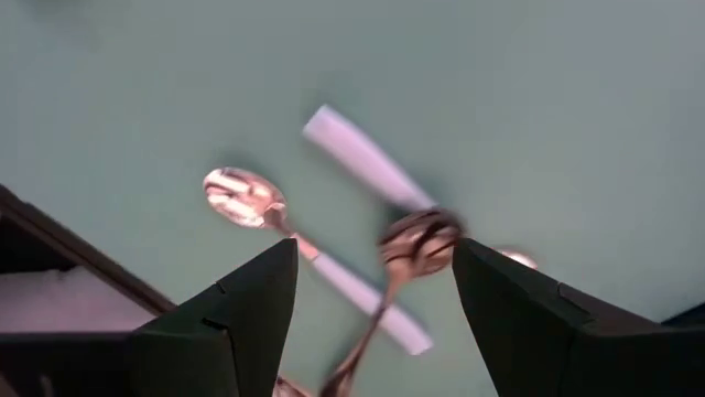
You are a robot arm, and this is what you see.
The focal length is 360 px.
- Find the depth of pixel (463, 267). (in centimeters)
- 10.0 centimeters
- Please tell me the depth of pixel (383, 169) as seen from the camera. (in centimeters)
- 17.1 centimeters
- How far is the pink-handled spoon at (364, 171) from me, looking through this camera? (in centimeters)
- 17.3 centimeters
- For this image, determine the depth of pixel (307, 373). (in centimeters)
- 24.7 centimeters
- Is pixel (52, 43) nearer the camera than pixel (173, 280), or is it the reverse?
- pixel (52, 43)
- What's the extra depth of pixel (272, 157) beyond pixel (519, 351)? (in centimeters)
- 10.0 centimeters
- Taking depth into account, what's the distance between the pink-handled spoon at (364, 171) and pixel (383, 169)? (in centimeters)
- 1.0 centimeters
